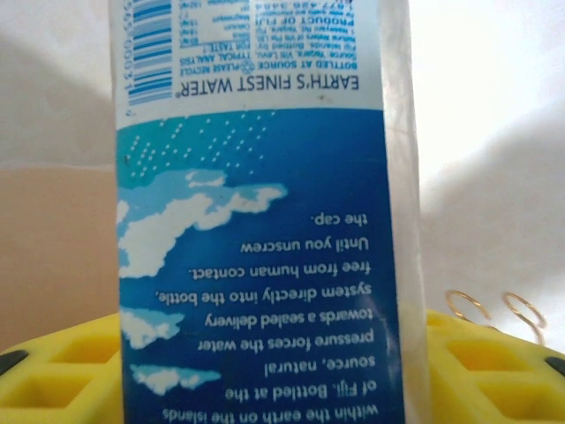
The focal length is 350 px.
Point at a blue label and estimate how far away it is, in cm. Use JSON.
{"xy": [259, 314], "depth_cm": 5.4}
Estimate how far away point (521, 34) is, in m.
0.309
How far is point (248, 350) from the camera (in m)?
0.054
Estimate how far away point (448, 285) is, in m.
0.499
